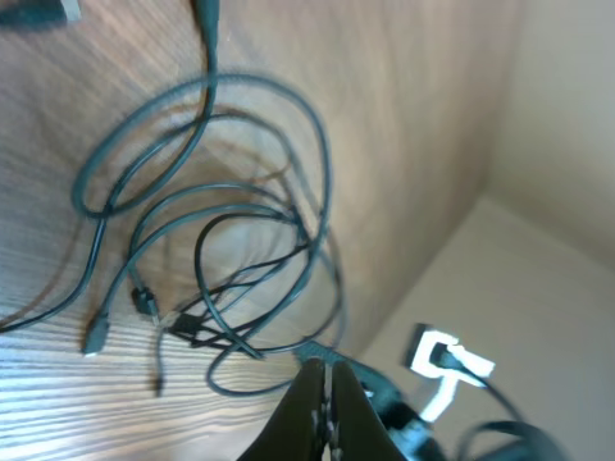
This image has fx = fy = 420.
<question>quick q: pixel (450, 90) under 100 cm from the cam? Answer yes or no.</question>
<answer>Yes</answer>
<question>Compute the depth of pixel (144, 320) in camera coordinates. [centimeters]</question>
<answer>29.2</answer>
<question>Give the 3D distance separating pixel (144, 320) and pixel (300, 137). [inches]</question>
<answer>6.7</answer>
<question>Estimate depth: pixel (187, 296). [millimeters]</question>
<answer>314</answer>
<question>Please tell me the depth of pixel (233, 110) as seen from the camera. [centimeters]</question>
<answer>24.4</answer>
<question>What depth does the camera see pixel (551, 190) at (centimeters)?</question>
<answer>79.6</answer>
